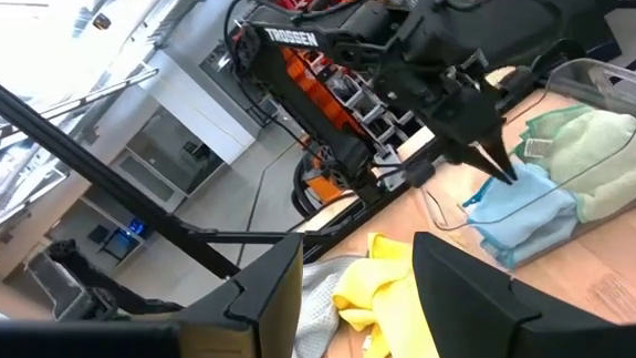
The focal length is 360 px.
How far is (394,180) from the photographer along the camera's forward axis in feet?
2.435

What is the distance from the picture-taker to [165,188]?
5.744m

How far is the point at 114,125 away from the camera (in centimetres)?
532.9

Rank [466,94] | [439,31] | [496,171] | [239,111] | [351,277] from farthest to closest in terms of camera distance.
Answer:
[239,111] → [351,277] → [496,171] → [466,94] → [439,31]

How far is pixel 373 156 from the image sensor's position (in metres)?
0.799

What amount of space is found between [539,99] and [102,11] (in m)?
4.811

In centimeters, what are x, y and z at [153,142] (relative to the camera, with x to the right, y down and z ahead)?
(-258.5, -57.2, 564.1)

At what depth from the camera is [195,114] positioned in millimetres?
5682

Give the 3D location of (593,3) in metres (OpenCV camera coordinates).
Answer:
(1.231, -0.781, 1.583)

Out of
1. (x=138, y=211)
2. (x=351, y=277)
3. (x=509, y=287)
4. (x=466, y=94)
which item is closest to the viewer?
(x=509, y=287)

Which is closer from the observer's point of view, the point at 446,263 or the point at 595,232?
the point at 446,263

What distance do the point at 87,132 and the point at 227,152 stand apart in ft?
6.568

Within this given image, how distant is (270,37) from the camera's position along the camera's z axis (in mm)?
517

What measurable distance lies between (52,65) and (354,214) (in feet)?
15.110

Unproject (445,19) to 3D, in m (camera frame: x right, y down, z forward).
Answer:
(0.124, -0.154, 0.346)

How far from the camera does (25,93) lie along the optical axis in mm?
3946

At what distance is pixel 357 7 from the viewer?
43.8cm

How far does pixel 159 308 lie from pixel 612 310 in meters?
0.885

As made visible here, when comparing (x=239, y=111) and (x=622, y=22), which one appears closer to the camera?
(x=622, y=22)

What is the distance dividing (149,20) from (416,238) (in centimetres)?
557.8

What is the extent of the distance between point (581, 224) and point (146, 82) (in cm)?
594.8

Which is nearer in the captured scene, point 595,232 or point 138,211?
point 595,232

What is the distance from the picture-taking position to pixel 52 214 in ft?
17.483
